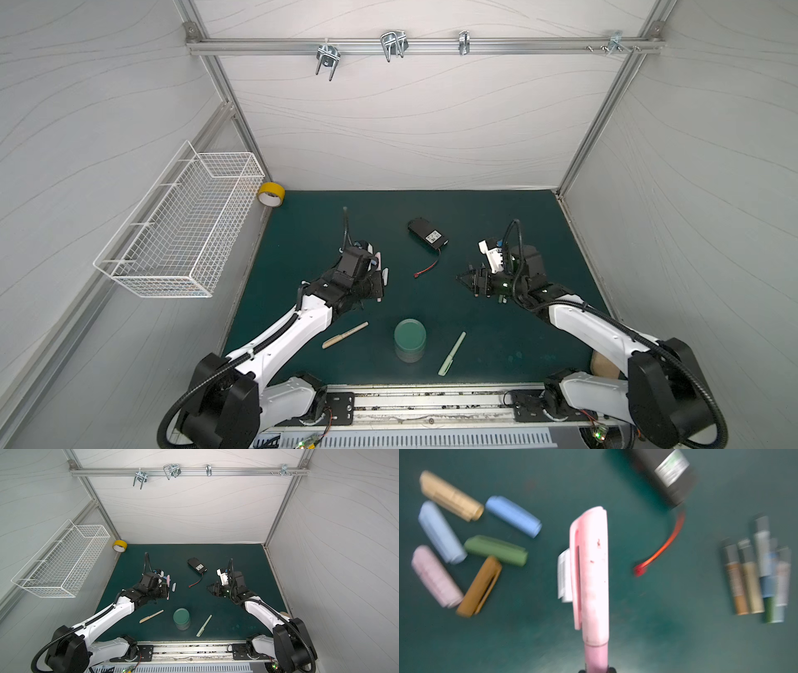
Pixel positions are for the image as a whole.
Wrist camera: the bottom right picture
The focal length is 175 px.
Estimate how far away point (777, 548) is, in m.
0.358
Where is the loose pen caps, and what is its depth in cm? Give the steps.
Pixel: (438, 531)
Endpoints: (430, 540), (450, 527)
Size in the image = √((450 − 430)² + (540 − 527)²) = 24 px
Actual size ≈ 2.4 cm
Distance from the camera = focal length × actual size / size in the image = 175 × 2.4 / 24 = 17.5 cm
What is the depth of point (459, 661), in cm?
16.6
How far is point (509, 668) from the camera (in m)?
0.178
